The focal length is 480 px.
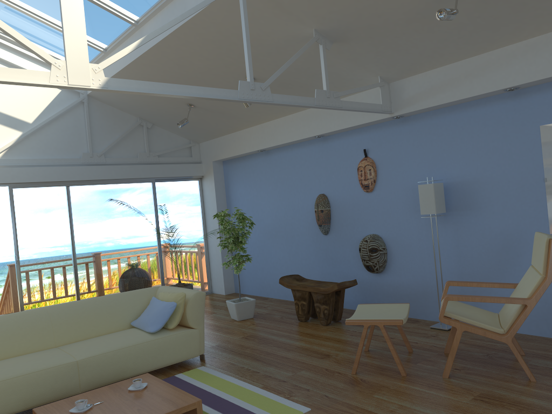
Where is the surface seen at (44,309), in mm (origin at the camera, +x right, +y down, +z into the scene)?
(-2088, 926, 4311)

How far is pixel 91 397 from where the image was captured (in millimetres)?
3222

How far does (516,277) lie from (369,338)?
1466 mm

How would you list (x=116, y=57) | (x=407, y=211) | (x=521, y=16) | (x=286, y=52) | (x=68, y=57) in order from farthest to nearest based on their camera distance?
(x=407, y=211), (x=286, y=52), (x=521, y=16), (x=116, y=57), (x=68, y=57)

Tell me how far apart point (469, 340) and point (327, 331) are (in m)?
1.42

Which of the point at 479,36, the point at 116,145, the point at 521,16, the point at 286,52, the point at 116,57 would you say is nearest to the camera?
the point at 116,57

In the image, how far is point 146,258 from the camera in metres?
7.41

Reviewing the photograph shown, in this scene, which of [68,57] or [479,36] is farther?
[479,36]

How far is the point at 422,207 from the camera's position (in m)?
4.79

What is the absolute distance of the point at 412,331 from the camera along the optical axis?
4.78 metres

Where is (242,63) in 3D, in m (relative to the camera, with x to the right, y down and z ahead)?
(-0.37, -1.57, 5.23)

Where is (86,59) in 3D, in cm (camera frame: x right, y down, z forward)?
(-121, -94, 305)

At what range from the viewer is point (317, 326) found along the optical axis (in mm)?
5314

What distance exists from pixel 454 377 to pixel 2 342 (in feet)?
11.8

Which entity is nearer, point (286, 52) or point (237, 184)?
point (286, 52)

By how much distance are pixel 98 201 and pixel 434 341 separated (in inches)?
197

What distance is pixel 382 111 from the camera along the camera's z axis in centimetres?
490

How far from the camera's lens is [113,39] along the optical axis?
19.4 ft

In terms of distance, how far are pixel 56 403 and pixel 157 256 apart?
4413 millimetres

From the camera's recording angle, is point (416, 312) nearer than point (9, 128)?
Yes

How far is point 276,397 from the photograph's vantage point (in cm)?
343

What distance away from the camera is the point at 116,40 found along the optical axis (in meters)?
5.89

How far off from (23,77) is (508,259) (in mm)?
4162
